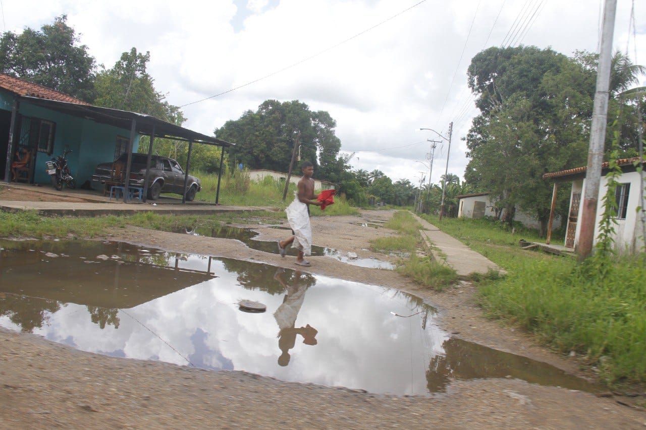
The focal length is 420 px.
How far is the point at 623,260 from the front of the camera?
19.1 ft

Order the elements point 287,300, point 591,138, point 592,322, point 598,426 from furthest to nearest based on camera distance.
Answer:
point 591,138
point 287,300
point 592,322
point 598,426

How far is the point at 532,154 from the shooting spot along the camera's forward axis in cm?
2231

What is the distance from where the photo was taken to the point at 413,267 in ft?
22.5

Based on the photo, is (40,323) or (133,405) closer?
(133,405)

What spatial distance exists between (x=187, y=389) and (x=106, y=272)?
3.11m

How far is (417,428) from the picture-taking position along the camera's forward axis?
2.35 meters

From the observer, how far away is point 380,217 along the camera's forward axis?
32.1 m

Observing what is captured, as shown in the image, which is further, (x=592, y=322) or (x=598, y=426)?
(x=592, y=322)

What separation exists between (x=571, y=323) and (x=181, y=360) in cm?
344

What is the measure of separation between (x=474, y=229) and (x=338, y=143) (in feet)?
98.5

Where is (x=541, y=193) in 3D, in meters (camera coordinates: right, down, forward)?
(11.42, -1.11, 22.11)

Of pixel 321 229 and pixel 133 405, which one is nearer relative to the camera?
pixel 133 405

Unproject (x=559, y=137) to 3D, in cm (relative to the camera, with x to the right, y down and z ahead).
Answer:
(1255, -409, 2239)

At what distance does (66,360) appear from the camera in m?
2.68

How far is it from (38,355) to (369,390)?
214cm

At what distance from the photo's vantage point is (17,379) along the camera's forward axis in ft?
7.59

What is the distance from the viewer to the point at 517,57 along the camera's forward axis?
27.3 m

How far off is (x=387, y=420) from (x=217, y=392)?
1.01 meters

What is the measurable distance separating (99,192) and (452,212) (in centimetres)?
4144

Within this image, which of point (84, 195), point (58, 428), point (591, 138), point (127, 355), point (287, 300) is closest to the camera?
point (58, 428)

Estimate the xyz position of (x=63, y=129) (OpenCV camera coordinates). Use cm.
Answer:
(-919, -302, 1496)

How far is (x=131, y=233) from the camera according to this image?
26.5ft
